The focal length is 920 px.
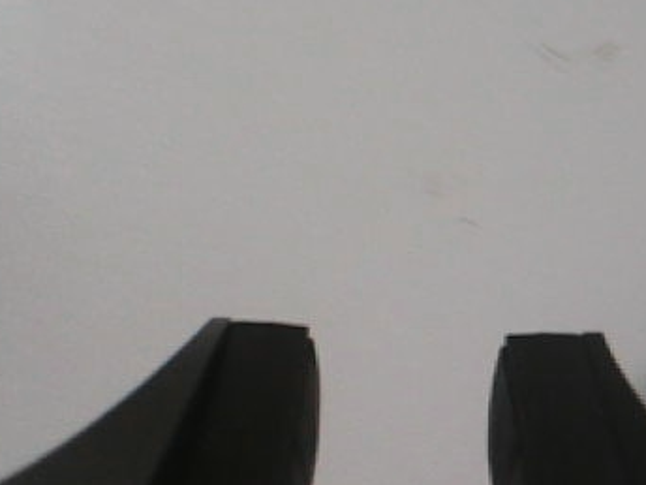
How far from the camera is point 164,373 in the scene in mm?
103

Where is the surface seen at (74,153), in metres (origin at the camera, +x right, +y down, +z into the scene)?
(-0.080, -0.029, 0.310)

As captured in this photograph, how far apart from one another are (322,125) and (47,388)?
0.399ft

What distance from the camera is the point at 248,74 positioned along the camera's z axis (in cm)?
32.2

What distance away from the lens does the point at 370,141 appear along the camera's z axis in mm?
325

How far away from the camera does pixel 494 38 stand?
1.112ft

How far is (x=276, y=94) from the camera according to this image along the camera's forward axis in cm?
32.3

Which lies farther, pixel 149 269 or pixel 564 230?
pixel 564 230

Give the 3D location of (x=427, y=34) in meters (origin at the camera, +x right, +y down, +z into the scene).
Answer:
(0.038, -0.077, 0.335)

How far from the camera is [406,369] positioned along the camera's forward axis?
315mm

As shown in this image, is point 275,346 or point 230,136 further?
point 230,136

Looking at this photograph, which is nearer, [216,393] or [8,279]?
[216,393]

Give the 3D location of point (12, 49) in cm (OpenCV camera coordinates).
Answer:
(-10.0, -6.3, 31.1)

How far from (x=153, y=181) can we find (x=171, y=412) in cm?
22.5

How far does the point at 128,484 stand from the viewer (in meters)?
0.082

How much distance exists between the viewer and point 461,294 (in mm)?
322

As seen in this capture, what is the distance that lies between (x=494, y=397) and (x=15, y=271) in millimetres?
224

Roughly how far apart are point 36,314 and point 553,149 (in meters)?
0.186

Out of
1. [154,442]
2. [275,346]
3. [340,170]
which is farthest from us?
[340,170]

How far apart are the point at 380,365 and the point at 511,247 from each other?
2.51 inches

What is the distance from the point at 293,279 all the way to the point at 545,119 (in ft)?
0.367

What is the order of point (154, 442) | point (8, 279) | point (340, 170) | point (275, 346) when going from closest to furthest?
1. point (154, 442)
2. point (275, 346)
3. point (8, 279)
4. point (340, 170)

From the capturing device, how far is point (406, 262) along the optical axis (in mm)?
321
